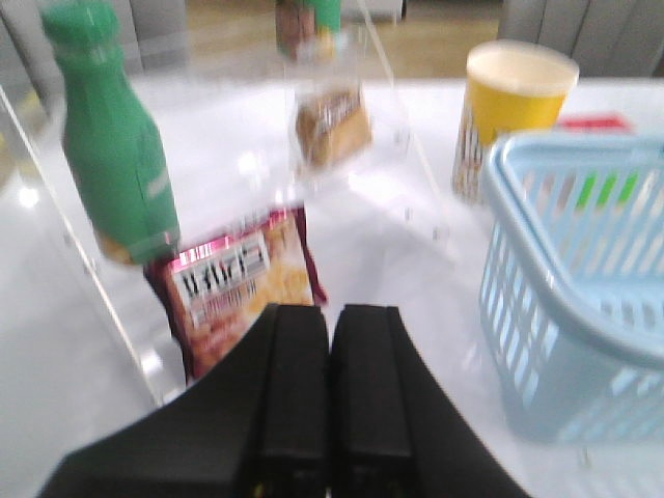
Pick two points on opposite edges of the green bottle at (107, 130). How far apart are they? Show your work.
True size: about 6.0 cm
Edges: (63, 145), (150, 116)
Apparent size = sqrt((150 - 63)^2 + (145 - 116)^2) = 92 px
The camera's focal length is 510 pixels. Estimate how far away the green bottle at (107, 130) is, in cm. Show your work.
Depth = focal length * true size / apparent size = 510 * 6.0 / 92 = 33.3 cm
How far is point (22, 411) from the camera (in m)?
0.427
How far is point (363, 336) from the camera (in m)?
0.100
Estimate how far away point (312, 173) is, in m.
0.507
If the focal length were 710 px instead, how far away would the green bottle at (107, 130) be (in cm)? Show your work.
Depth = focal length * true size / apparent size = 710 * 6.0 / 92 = 46.3 cm
